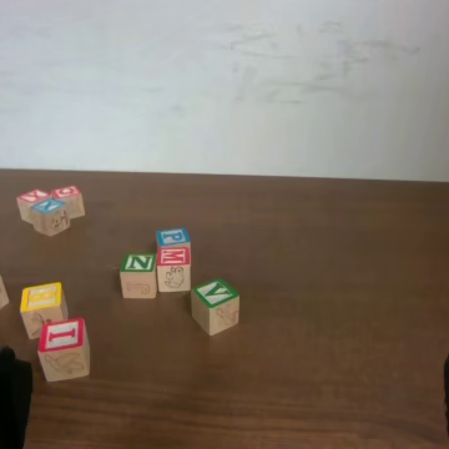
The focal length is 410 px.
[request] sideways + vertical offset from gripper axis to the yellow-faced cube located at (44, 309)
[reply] left 13.7 cm / down 12.2 cm
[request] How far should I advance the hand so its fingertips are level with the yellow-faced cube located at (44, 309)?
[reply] 18.8 cm
